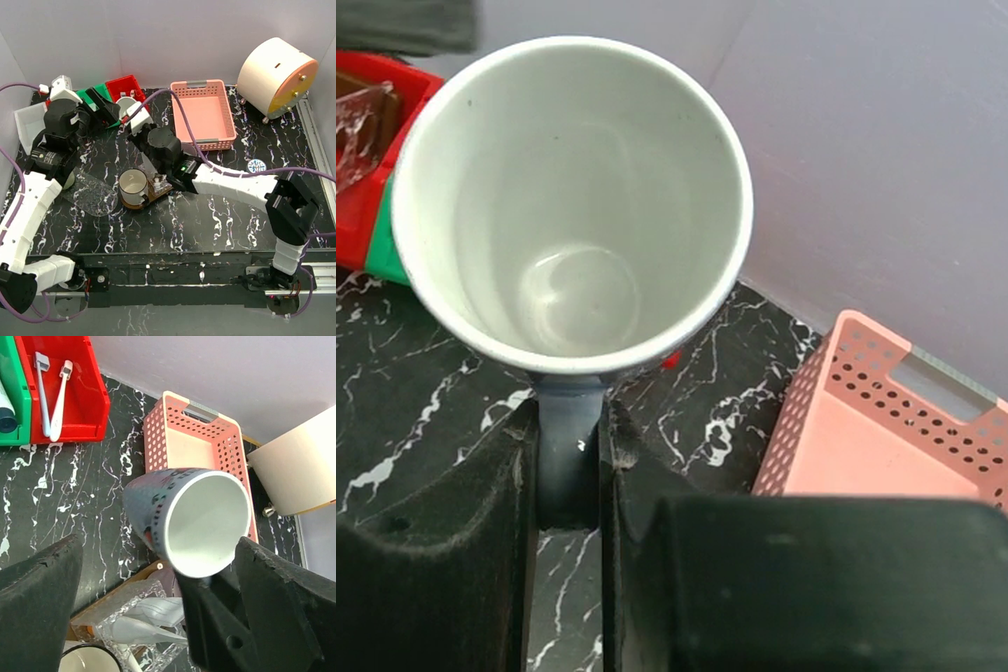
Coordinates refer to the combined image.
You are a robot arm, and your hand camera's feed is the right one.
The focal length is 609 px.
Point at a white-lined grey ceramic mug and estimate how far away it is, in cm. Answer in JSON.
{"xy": [567, 210], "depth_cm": 15.1}
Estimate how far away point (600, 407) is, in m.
0.130
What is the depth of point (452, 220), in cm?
13.0
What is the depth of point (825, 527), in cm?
3.3
